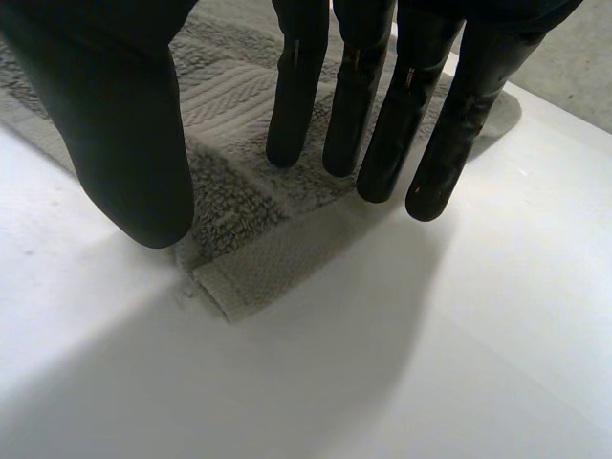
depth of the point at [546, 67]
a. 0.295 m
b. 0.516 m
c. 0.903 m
b. 0.516 m
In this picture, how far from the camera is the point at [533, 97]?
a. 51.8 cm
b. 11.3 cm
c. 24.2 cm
a. 51.8 cm
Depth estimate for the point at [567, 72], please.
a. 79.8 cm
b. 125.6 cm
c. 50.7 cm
c. 50.7 cm
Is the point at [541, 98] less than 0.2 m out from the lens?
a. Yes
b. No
b. No
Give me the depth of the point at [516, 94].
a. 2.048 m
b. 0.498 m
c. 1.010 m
b. 0.498 m
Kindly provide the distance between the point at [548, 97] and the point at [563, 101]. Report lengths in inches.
0.8 in
